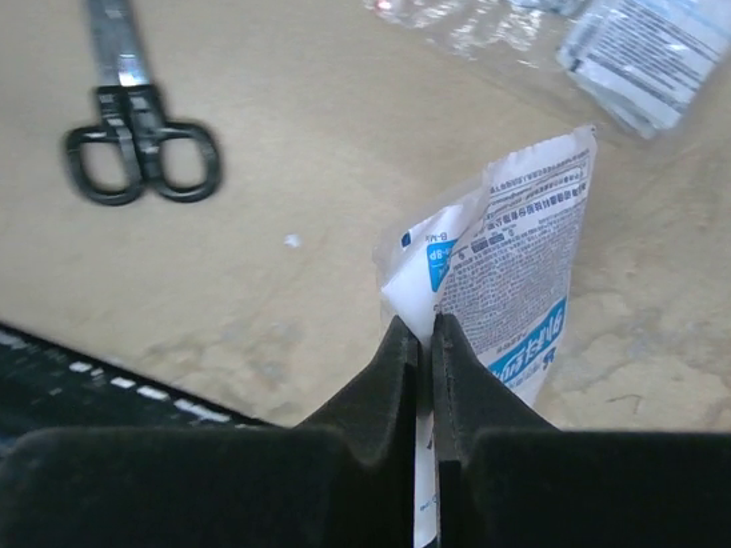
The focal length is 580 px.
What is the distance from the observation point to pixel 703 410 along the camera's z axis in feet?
0.851

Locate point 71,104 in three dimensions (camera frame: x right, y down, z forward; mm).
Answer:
(-116, -67, 242)

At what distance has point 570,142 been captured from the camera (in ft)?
0.511

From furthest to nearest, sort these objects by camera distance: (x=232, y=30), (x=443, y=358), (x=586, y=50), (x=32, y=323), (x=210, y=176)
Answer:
(x=32, y=323), (x=210, y=176), (x=232, y=30), (x=586, y=50), (x=443, y=358)

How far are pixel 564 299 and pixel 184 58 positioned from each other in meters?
0.167

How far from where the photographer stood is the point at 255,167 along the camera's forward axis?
24.2 cm

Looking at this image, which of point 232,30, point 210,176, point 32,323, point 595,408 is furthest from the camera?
point 32,323

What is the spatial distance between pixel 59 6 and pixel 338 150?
11.5cm

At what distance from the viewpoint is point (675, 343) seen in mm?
247

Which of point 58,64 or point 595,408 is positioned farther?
point 595,408

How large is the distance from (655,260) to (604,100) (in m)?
0.074

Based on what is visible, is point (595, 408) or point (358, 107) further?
point (595, 408)

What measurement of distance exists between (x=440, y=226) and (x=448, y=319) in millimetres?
23

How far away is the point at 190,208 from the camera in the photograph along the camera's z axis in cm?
25.4

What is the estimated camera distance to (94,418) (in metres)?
0.304

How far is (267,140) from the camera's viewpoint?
236mm

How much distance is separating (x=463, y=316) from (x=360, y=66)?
0.120 meters

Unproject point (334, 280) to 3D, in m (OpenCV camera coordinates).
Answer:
(-0.013, 0.003, 0.258)

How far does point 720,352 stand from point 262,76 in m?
0.230

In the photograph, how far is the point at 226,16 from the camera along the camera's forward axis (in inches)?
8.63

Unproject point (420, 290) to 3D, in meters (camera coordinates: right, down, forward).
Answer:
(0.012, 0.003, 0.124)

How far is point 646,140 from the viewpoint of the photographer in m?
0.214

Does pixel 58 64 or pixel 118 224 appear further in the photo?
pixel 118 224
